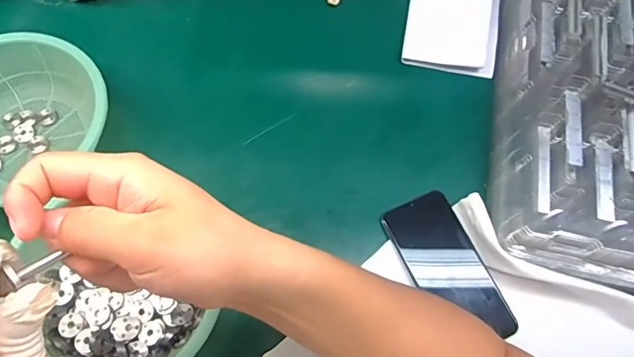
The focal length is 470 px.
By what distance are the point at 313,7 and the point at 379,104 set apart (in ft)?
0.51

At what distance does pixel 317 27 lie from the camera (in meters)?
0.57

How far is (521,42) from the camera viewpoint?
0.52 meters

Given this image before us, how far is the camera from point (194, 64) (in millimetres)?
558

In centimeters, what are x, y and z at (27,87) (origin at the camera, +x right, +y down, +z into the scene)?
(-32.7, -10.2, 52.8)

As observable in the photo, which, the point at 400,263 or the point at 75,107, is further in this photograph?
the point at 75,107

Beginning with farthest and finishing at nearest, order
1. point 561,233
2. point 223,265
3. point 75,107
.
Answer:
point 75,107, point 561,233, point 223,265

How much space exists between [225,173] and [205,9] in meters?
0.22

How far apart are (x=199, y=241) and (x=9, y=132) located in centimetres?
40.3

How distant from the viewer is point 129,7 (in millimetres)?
587

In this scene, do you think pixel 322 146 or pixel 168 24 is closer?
pixel 322 146

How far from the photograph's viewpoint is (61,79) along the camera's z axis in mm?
526

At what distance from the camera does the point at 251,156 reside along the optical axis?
1.681 feet

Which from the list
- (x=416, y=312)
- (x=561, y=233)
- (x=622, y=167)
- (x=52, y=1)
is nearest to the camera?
(x=416, y=312)

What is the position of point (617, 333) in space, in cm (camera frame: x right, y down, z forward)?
(28.5, 14.7, 44.2)

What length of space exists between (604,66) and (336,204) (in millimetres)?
331

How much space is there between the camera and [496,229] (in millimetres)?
446

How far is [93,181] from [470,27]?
0.48 m

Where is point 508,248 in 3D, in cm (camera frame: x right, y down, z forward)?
(17.8, 6.5, 43.3)

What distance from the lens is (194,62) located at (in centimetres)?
55.8

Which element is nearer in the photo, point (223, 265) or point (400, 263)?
point (223, 265)

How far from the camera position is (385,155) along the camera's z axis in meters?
0.52

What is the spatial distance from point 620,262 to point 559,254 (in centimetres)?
5.1
